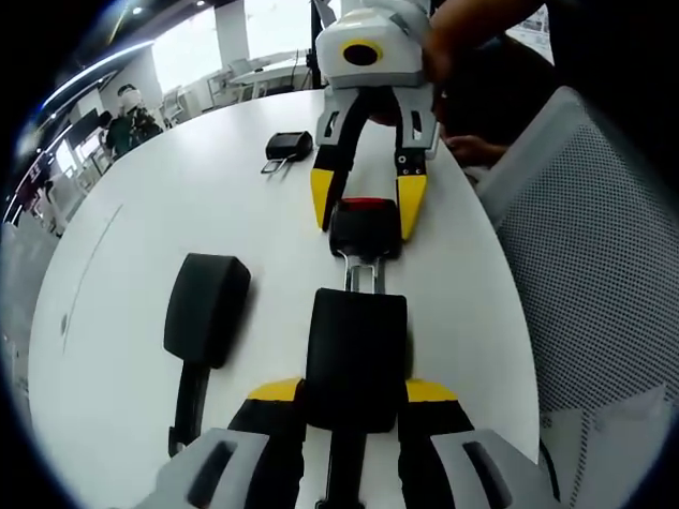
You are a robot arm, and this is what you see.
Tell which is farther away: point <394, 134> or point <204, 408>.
That would be point <394, 134>.
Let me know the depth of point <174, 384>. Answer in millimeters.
Estimated at 113 millimetres.
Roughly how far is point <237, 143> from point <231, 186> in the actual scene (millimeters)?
roughly 132 millimetres
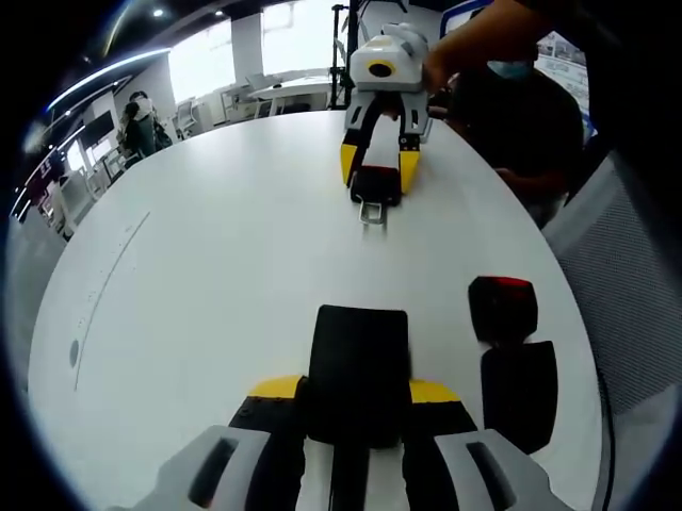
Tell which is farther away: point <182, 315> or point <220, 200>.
That would be point <220, 200>.
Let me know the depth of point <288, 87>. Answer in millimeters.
Estimated at 1268 millimetres.
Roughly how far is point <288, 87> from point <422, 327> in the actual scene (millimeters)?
roughly 1922 millimetres
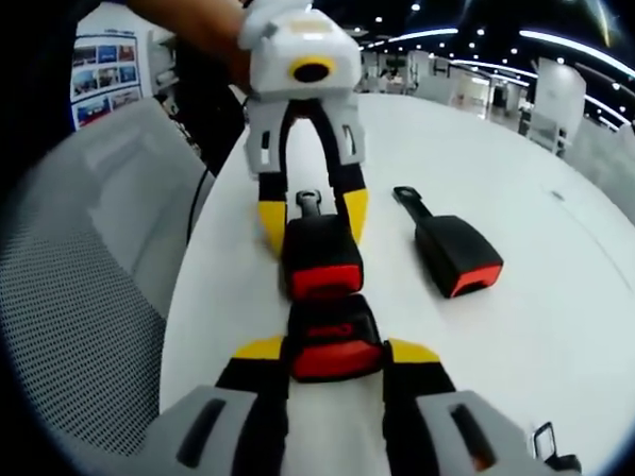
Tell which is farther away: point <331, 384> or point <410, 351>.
That would be point <331, 384>.
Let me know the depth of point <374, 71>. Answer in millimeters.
Estimated at 4630 millimetres.
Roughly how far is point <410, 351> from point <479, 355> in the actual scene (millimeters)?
roughly 69 millimetres
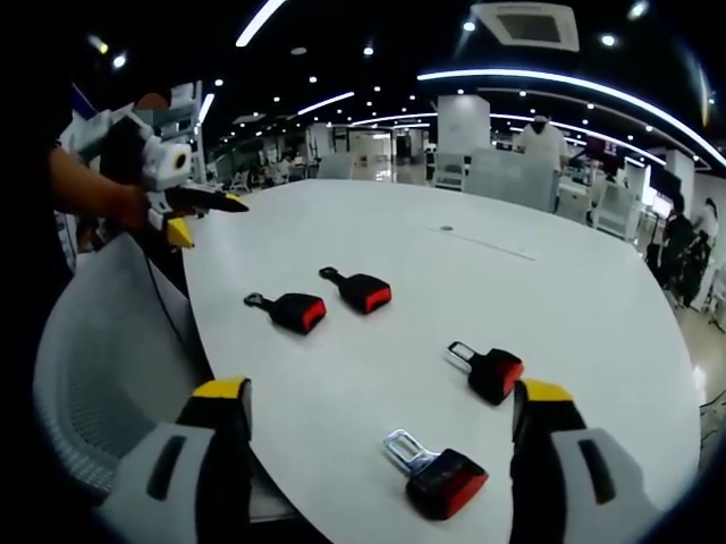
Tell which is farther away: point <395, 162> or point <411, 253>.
That would be point <395, 162>.
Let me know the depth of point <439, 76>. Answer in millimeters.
Estimated at 3374 millimetres.
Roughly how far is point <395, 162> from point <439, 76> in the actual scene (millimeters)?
roughly 2696 millimetres
